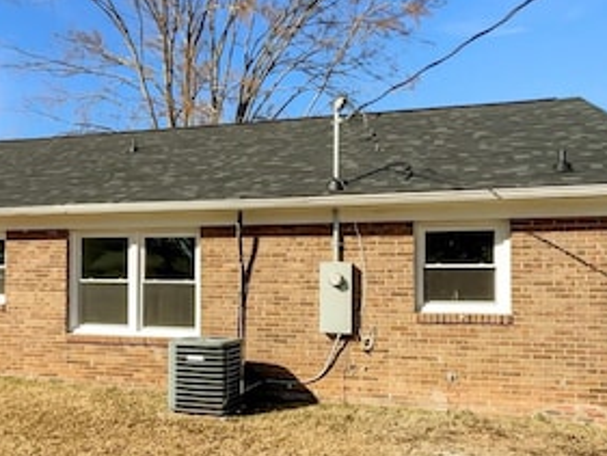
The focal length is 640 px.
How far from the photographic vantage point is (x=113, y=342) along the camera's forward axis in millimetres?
8834

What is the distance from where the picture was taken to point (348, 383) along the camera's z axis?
26.8 ft

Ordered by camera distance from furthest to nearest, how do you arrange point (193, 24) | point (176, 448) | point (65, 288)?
1. point (193, 24)
2. point (65, 288)
3. point (176, 448)

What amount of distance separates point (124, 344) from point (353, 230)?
11.8 feet

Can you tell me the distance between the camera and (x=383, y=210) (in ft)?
27.2

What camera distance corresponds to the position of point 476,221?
8.19m

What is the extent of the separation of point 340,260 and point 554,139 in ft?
11.6

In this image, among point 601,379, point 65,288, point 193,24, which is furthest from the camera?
point 193,24

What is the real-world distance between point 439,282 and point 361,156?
2.47 metres

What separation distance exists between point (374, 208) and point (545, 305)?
7.46 ft

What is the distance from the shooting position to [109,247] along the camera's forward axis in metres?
9.25

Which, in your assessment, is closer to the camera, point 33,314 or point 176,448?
point 176,448

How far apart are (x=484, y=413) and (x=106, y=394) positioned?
483 cm

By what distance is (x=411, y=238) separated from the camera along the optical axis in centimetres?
825

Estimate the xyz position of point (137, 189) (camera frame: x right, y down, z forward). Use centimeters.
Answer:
(-252, -57, 939)

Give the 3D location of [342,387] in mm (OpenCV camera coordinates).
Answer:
(462, 2059, 8193)

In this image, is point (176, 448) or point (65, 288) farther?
point (65, 288)

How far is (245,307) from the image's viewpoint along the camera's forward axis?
854 centimetres

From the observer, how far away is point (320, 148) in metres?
10.7

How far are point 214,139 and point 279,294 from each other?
464cm

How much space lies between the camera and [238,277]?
8.59 meters

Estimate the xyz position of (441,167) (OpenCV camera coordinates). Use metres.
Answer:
(1.76, -0.77, 8.81)
